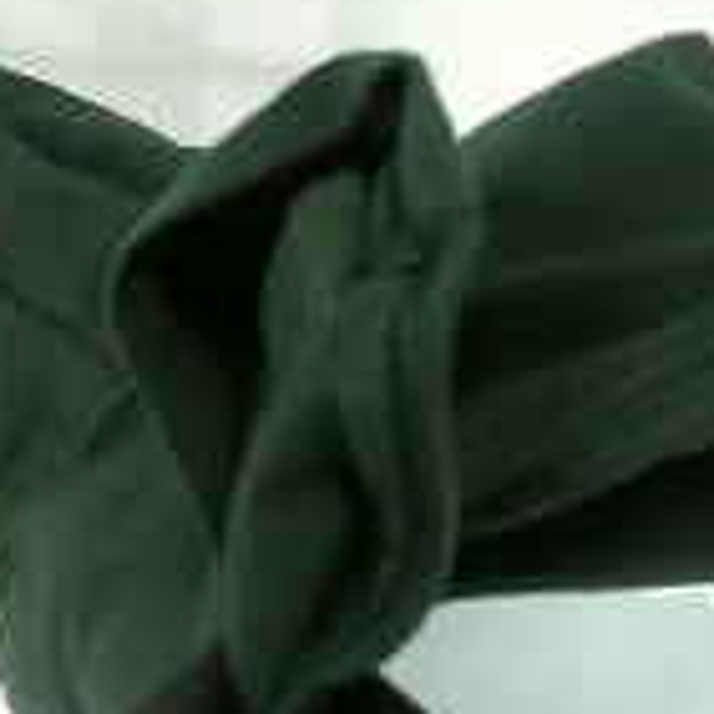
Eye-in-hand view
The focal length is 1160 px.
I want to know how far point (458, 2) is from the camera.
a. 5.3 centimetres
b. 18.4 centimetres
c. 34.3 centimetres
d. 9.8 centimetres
c. 34.3 centimetres
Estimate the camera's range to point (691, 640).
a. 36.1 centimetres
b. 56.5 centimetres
a. 36.1 centimetres
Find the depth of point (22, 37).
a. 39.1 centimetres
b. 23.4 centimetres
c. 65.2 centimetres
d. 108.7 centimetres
a. 39.1 centimetres
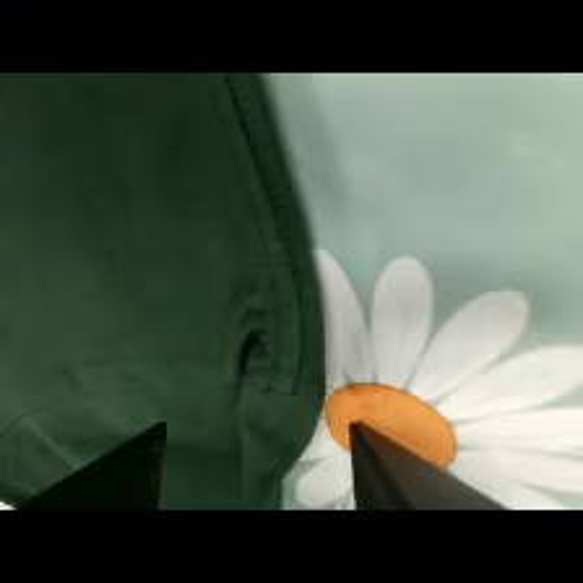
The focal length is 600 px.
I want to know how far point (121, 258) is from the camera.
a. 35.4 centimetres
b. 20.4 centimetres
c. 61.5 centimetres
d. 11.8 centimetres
b. 20.4 centimetres
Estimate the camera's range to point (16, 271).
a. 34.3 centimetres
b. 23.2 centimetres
b. 23.2 centimetres
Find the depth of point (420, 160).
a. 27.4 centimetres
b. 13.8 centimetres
b. 13.8 centimetres
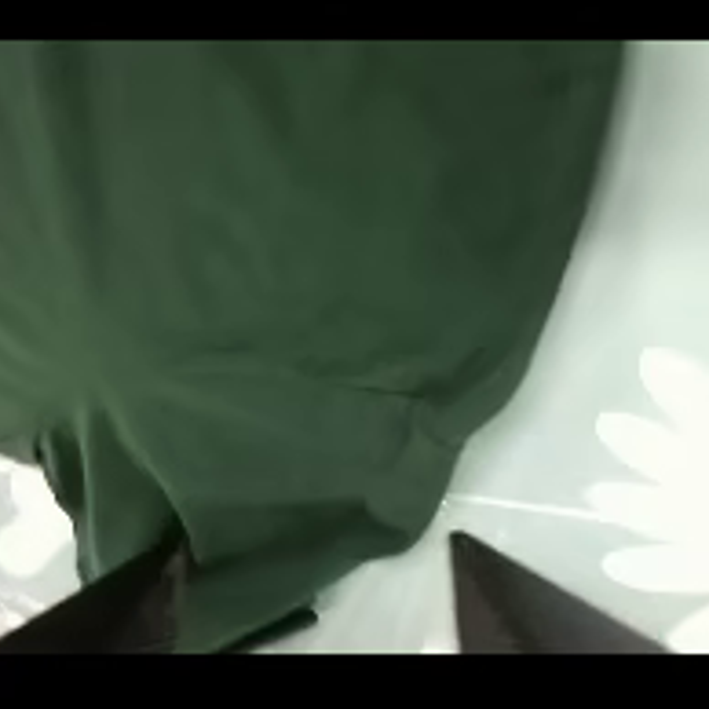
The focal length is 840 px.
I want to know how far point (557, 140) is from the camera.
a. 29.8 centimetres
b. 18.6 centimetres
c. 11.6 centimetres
b. 18.6 centimetres
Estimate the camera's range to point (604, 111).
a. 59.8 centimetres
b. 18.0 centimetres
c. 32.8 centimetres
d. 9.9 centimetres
b. 18.0 centimetres
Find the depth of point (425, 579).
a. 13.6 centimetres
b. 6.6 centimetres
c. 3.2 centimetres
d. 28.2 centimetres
d. 28.2 centimetres
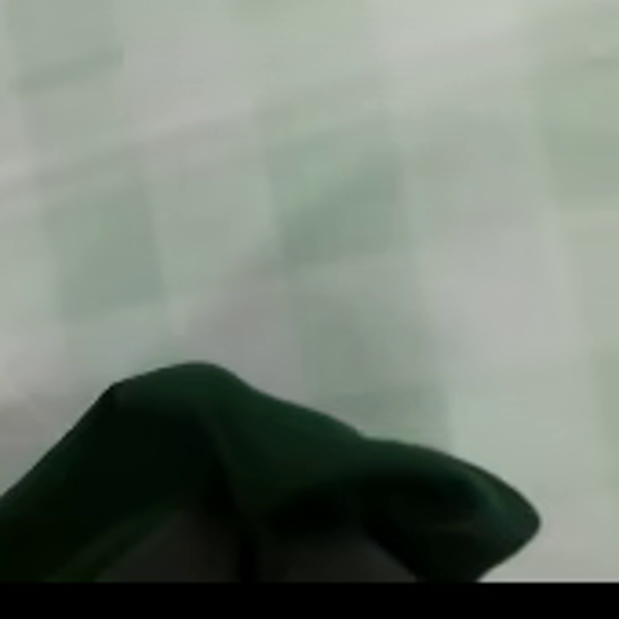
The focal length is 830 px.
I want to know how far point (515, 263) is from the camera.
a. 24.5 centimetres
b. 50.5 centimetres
a. 24.5 centimetres
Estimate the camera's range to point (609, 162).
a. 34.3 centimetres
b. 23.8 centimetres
b. 23.8 centimetres
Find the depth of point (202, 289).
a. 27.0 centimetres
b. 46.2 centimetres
a. 27.0 centimetres
